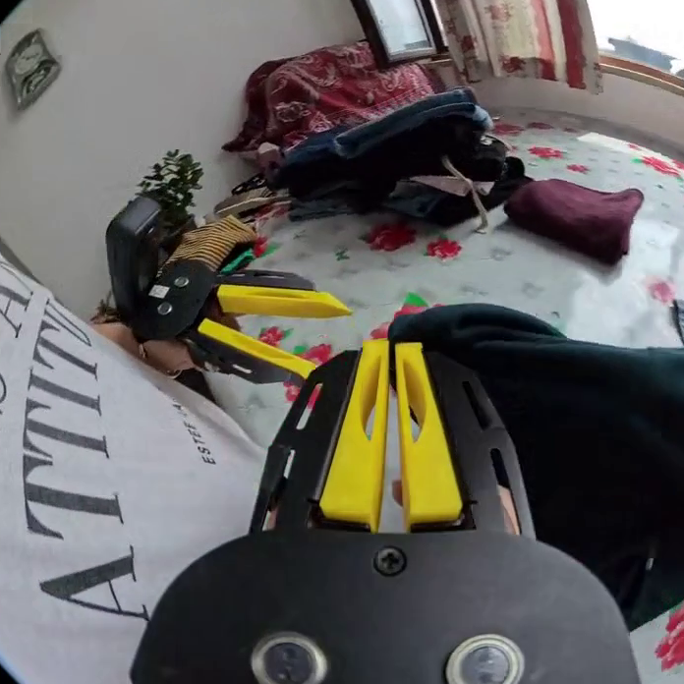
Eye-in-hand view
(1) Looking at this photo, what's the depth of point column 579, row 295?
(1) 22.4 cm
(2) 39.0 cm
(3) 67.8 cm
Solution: 2
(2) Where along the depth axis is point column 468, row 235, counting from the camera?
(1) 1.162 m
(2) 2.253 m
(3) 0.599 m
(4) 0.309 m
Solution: 3
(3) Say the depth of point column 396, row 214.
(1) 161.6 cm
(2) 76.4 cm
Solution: 2
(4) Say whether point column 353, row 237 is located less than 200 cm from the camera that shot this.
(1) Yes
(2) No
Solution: 1
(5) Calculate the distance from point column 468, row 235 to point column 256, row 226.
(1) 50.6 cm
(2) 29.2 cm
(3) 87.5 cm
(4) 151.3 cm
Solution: 3
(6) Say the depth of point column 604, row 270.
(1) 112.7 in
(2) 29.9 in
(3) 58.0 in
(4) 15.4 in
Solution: 4
